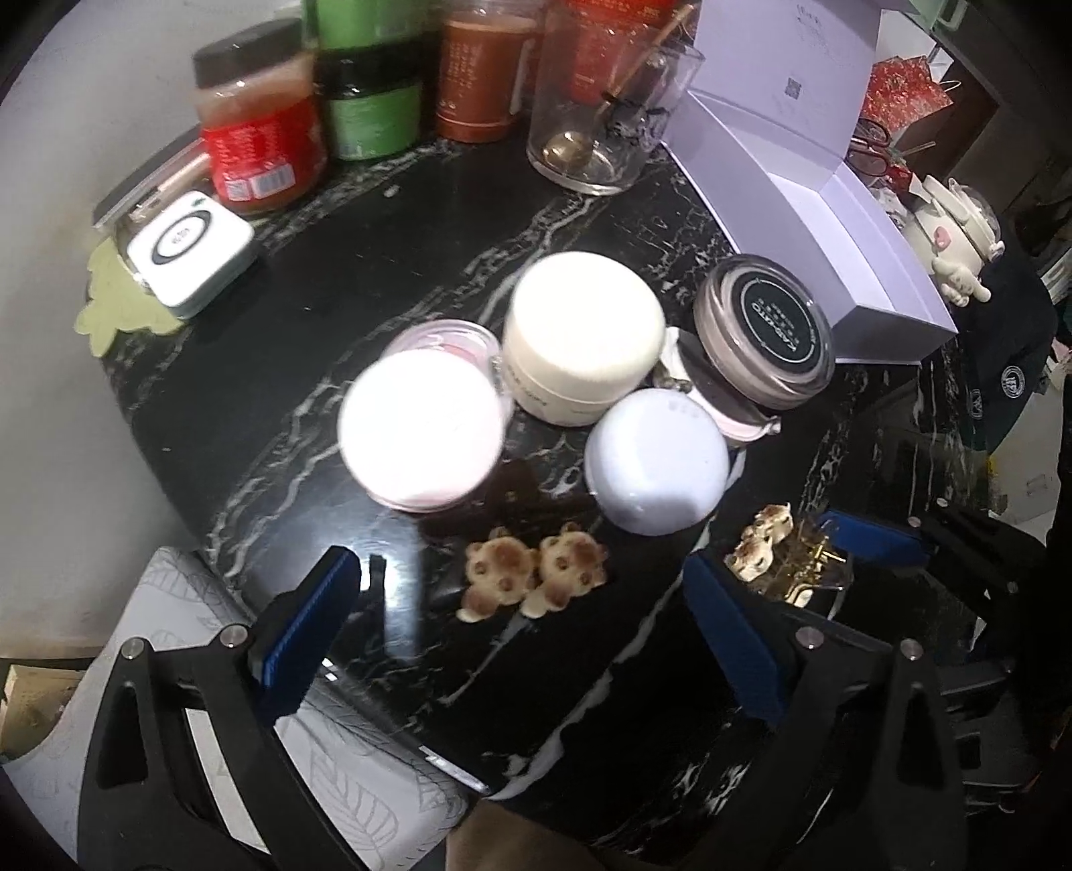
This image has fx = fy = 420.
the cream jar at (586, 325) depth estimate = 0.118 m
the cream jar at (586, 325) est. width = 0.046 m
